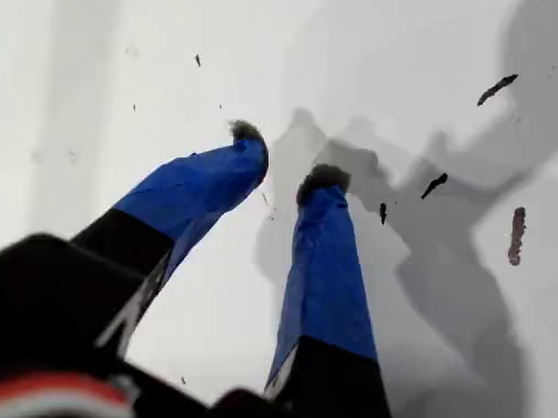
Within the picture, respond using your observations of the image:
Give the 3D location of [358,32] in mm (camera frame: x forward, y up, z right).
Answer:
(179, 57, 26)

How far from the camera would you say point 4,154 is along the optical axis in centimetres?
28.6

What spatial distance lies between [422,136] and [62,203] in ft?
0.594

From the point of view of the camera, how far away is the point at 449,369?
187 mm

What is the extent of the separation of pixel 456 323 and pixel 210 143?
0.379 ft

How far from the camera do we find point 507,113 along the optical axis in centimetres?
16.0

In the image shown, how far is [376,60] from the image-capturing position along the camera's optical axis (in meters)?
0.177

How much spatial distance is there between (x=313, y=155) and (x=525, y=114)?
2.82 inches

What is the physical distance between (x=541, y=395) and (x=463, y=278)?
0.147ft

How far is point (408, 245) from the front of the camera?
0.185m

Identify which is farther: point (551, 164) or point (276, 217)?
point (276, 217)

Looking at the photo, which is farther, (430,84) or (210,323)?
(210,323)

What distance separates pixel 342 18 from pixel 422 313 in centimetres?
10.4

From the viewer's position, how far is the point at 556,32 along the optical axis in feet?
0.491

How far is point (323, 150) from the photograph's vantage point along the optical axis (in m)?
0.194

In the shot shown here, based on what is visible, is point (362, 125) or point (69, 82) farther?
point (69, 82)

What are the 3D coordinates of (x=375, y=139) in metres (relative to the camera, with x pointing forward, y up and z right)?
(0.183, 0.024, 0.033)

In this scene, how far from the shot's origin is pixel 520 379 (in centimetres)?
17.4

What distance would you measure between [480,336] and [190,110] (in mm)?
138

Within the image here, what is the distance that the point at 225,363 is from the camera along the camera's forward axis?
0.786 feet

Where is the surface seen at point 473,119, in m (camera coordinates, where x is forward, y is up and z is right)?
(0.165, 0.027, 0.059)
